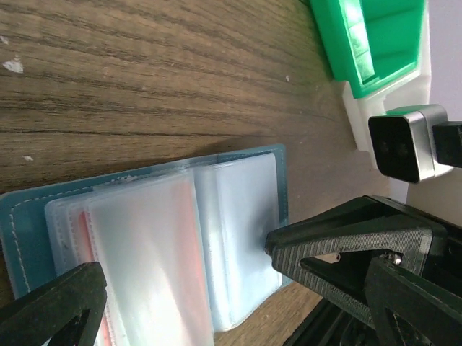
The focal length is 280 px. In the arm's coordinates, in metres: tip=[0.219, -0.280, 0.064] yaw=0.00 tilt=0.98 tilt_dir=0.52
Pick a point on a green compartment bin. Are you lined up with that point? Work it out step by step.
Green compartment bin: at (376, 50)
Where the gripper would land if lowered vertically: (162, 258)
Gap right in the image ≈ 0.284 m
Gap up in the image ≈ 0.176 m
Image right, in the arm's axes = (cos(yaw), sin(yaw)) = (cos(0.00), sin(0.00)) = (1.000, 0.000)
Image up, in the arm's axes = (-sin(yaw), cos(yaw)) = (0.000, 1.000)
Move = gap right * image right + gap up * image up = 0.284 * (1.000, 0.000) + 0.176 * (0.000, 1.000) = (0.284, 0.176) m
New position = tip + move = (0.219, -0.280) + (0.284, 0.176) = (0.503, -0.104) m
Distance to move = sqrt(0.284^2 + 0.176^2) = 0.334 m
Lined up (within 0.02 m)? 0.334 >= 0.02, so no
